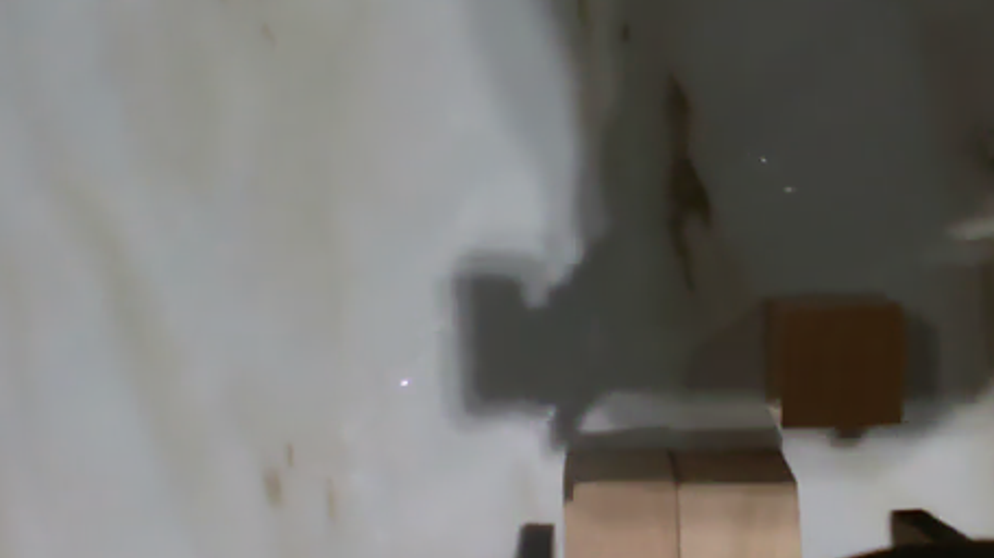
the tiny tan block near <835, 338> grasp width - 0.033 m
lens-to-tiny tan block near <835, 338> distance - 0.242 m
